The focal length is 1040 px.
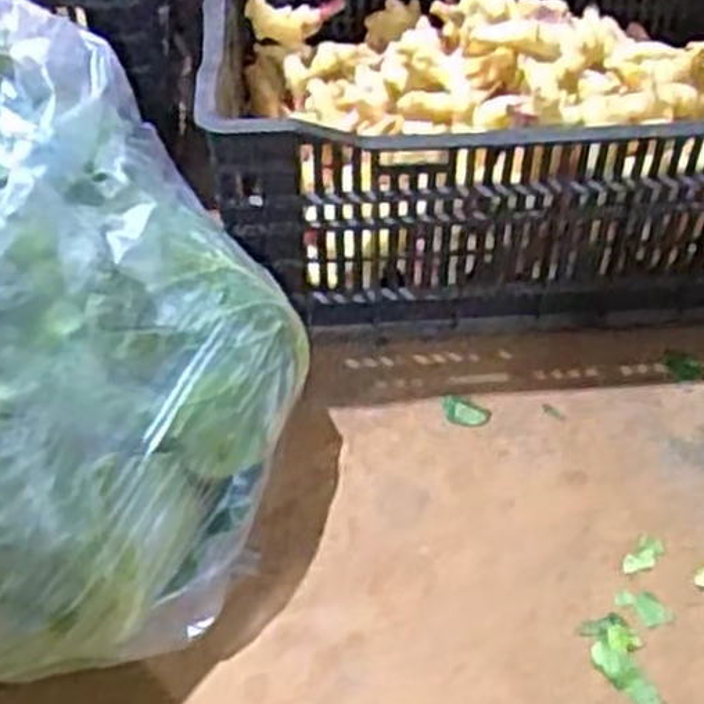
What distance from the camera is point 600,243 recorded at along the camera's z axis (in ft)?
2.781

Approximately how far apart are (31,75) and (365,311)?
1.052 feet

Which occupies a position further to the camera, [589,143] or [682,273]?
[682,273]

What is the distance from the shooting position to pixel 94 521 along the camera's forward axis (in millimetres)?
622

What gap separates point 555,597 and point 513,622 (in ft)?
0.119

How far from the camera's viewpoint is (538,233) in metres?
0.835

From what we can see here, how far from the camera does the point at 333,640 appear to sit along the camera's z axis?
72.3 centimetres

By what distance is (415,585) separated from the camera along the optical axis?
2.465 feet

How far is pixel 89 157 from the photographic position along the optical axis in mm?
746

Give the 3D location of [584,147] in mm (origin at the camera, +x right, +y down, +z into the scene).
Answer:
(172, -151, 768)

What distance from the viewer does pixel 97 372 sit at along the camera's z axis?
0.635 meters

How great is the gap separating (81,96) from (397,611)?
0.438 m

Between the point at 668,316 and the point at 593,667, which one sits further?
the point at 668,316

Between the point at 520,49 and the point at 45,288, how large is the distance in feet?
1.380

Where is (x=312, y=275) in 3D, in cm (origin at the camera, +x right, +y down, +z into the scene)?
(-3.2, -6.3, 85.3)

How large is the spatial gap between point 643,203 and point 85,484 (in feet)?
1.565

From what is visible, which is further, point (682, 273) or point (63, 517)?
point (682, 273)

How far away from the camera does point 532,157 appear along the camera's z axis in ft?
2.539

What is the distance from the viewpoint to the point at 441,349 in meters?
0.900

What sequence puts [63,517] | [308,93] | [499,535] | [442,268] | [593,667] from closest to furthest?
[63,517], [593,667], [499,535], [442,268], [308,93]

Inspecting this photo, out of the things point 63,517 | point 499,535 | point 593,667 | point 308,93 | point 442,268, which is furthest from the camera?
point 308,93

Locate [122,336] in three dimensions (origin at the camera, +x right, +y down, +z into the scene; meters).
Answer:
(-0.142, -0.010, 0.651)

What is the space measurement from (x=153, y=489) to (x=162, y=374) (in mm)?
72
